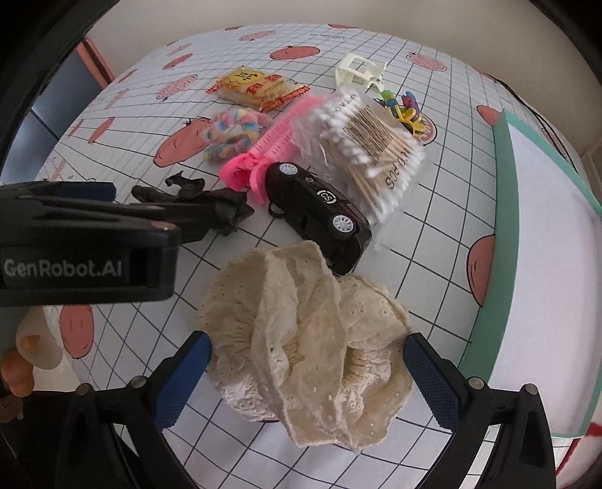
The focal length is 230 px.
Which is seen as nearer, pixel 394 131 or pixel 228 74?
pixel 394 131

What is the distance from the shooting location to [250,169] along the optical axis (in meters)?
0.13

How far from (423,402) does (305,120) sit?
0.17 meters

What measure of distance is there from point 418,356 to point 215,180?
0.568 ft

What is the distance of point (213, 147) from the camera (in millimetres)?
148

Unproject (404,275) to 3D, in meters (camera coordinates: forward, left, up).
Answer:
(0.127, -0.058, -0.006)

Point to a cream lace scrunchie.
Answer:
(312, 339)

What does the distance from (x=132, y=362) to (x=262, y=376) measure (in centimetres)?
12.0

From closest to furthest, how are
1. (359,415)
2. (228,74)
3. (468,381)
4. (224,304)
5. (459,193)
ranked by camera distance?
(468,381) < (359,415) < (224,304) < (459,193) < (228,74)

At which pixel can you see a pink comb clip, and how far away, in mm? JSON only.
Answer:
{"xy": [263, 154], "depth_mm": 133}

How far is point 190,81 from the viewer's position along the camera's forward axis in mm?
228

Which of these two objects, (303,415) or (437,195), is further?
(437,195)

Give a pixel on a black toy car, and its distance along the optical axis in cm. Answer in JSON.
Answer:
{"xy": [320, 211], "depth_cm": 10.9}

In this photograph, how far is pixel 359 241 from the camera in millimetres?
102

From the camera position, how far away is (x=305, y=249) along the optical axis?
9.8 cm

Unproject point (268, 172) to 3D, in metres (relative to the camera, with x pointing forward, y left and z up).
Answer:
(0.122, 0.021, 0.052)

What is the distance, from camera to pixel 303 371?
3.12 inches

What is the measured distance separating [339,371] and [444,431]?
0.10 metres

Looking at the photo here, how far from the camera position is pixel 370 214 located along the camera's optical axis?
123mm

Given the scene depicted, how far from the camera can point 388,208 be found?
0.395ft

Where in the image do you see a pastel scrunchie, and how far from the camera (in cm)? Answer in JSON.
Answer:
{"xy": [230, 132], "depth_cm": 13.3}
